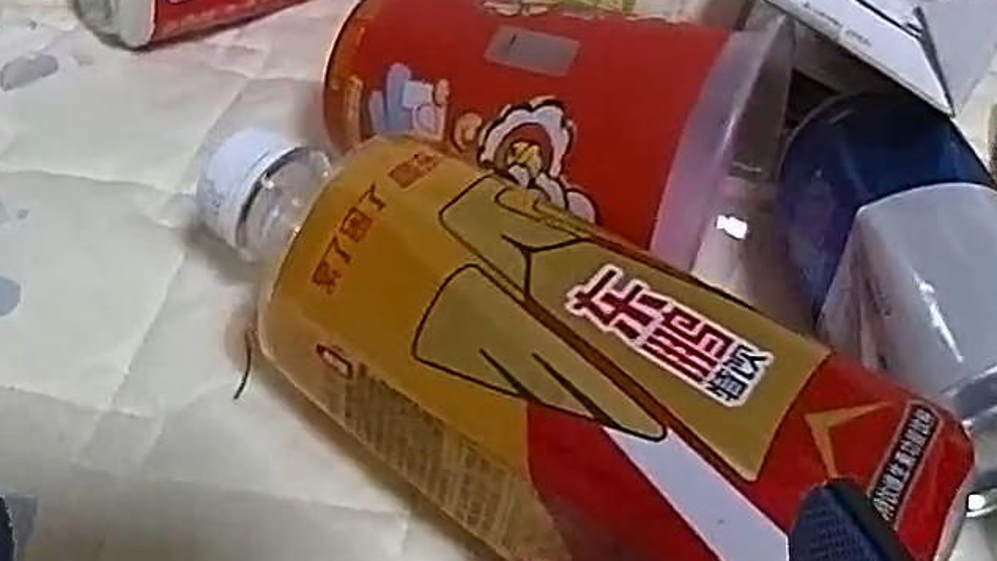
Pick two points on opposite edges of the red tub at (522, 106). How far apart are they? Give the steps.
True size ≈ 13.0 cm
Edges: (324, 94), (774, 153)
Size in pixels = sqrt((774 - 324)^2 + (153 - 94)^2) = 454 px
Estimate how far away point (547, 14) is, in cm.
24.5
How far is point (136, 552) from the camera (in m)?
0.197
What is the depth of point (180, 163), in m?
0.292
